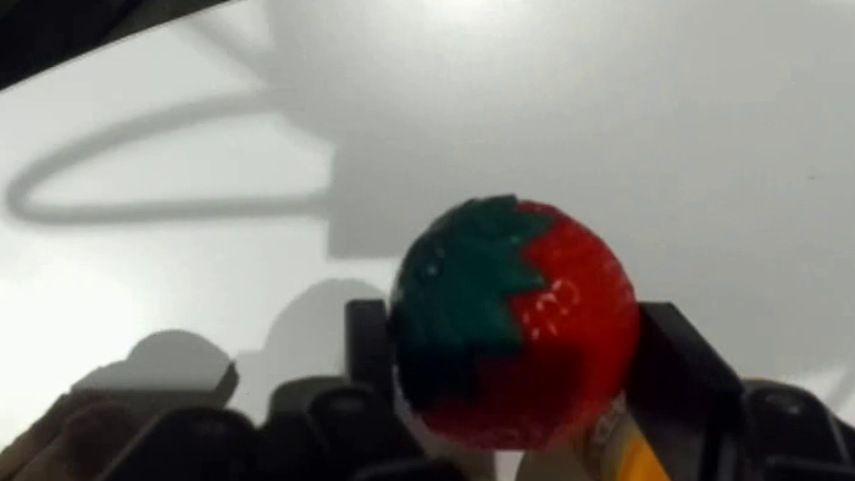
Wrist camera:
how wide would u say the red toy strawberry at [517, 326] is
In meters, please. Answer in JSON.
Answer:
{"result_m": 0.043}
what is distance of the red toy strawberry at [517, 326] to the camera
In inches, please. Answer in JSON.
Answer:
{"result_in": 5.7}
